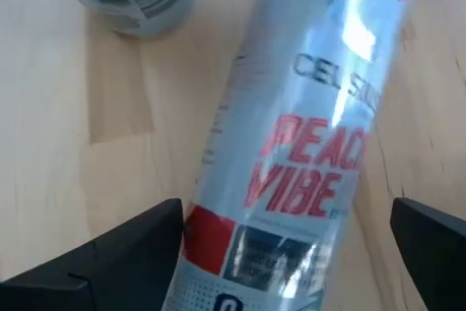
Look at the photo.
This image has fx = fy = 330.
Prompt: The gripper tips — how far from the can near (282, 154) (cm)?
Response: 2.6

